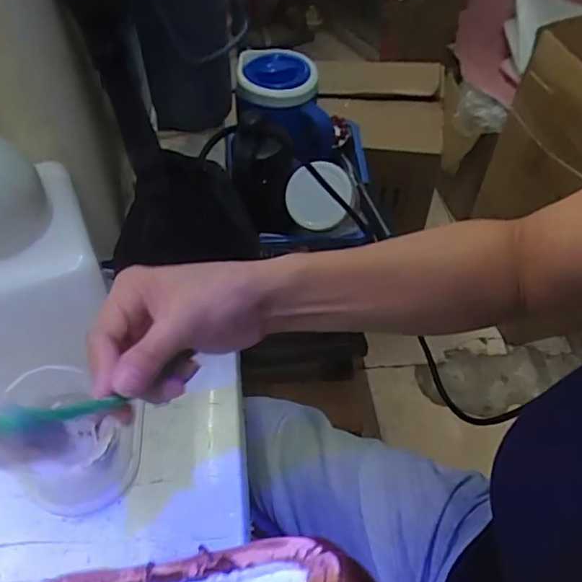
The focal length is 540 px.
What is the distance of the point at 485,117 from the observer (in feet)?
5.270

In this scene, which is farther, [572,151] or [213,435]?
[572,151]

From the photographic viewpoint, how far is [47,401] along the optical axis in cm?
42.2

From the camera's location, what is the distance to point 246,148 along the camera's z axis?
2.443 ft

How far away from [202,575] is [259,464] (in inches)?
15.99

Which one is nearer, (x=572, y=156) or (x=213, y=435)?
(x=213, y=435)

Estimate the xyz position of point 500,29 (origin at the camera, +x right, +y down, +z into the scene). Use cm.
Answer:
(63.8, -79.1, 180.1)

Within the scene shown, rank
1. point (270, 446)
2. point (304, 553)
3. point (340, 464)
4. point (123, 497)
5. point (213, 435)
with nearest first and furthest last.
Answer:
point (304, 553)
point (123, 497)
point (213, 435)
point (340, 464)
point (270, 446)

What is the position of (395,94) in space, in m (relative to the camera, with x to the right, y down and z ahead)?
(0.212, -0.399, 1.179)

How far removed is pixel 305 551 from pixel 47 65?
41.2cm

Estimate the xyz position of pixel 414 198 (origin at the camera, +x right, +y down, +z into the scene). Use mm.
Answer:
(269, -198, 1237)

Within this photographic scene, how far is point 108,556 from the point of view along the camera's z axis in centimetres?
38.2

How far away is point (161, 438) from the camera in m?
0.447

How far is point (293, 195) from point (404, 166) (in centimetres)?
44.4

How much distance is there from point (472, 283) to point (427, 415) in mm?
1123

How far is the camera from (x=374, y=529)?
0.517 meters

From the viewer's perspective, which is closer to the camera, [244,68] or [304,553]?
[304,553]

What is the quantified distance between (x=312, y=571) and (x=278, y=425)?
471 mm

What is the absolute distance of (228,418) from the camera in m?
0.470

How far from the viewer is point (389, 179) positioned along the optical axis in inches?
45.37

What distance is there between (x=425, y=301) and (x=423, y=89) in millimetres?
931

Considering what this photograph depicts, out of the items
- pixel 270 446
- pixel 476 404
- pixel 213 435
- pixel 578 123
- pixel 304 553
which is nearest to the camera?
pixel 304 553

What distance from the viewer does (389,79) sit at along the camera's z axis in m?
1.199
